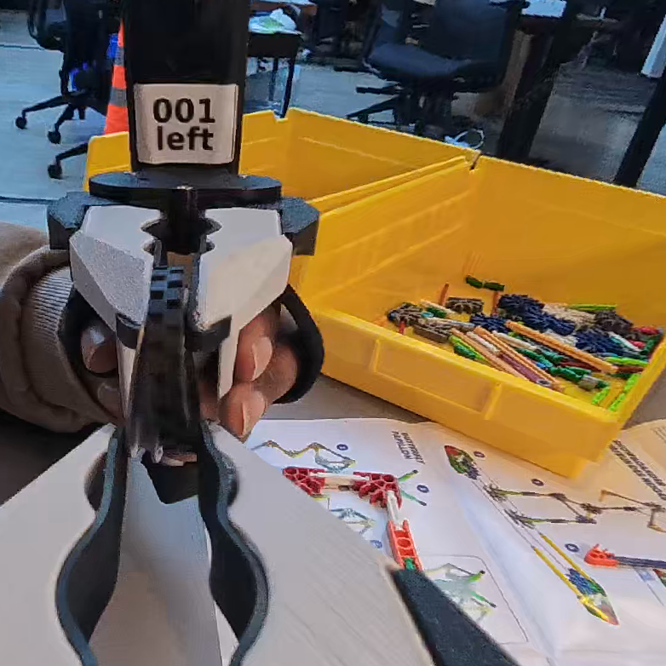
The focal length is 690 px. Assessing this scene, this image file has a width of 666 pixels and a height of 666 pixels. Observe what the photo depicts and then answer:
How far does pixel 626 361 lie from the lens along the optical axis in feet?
1.889

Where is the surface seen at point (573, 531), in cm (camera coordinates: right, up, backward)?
(12.4, -11.0, -39.1)

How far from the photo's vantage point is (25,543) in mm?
88

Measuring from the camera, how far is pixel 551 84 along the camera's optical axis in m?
4.187

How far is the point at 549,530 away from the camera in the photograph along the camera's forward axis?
0.387 metres

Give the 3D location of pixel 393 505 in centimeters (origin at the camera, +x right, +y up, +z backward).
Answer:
(3.0, -9.2, -36.9)

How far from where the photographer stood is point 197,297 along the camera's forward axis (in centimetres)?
16.3

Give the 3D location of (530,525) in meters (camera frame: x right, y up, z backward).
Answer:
(0.102, -0.106, -0.388)

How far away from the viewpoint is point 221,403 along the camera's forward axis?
8.32 inches

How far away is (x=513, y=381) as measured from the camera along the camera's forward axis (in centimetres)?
42.5

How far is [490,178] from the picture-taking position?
27.19 inches

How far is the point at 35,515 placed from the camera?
0.309ft
